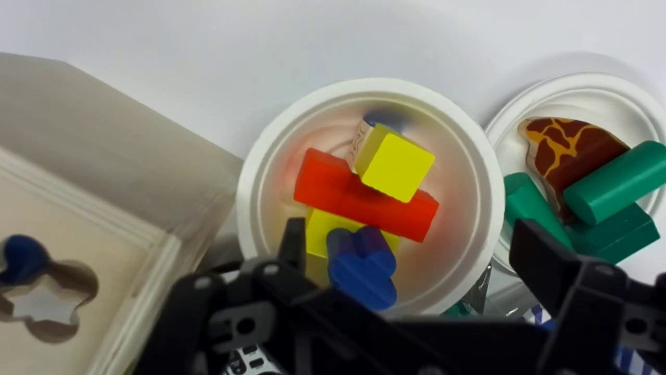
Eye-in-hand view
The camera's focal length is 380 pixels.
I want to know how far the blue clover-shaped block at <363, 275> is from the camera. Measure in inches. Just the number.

7.9

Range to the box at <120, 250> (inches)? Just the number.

5.5

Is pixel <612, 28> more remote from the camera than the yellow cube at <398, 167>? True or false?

True.

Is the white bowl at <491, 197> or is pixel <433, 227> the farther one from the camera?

pixel <433, 227>

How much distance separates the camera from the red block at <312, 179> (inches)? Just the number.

9.1

